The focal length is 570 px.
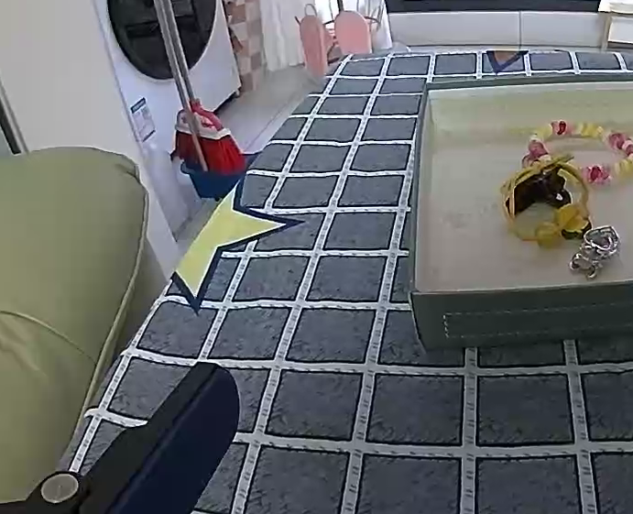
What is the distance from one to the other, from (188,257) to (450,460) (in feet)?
0.660

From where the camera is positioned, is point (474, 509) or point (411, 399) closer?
point (474, 509)

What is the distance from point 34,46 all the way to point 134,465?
3.162 ft

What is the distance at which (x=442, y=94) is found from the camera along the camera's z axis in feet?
1.236

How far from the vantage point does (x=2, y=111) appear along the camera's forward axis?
79.0 centimetres

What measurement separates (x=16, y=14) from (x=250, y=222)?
74.2 centimetres

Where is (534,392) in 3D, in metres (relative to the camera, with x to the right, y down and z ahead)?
(0.085, 0.056, 0.212)

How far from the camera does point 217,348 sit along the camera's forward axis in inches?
10.84

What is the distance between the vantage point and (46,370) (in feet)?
1.453

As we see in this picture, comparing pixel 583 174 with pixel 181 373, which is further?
pixel 583 174

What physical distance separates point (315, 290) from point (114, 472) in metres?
0.212

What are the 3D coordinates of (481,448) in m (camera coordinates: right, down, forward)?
(0.059, 0.074, 0.200)

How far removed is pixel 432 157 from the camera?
1.174 feet

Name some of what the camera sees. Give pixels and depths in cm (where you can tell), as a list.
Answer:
- black clip (547,193): 28.7 cm
- pink-and-yellow bead bracelet (588,142)

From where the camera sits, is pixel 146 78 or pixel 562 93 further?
pixel 146 78

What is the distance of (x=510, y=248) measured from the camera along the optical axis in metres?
0.275

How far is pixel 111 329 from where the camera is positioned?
1.691 ft

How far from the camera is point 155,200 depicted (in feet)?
3.967
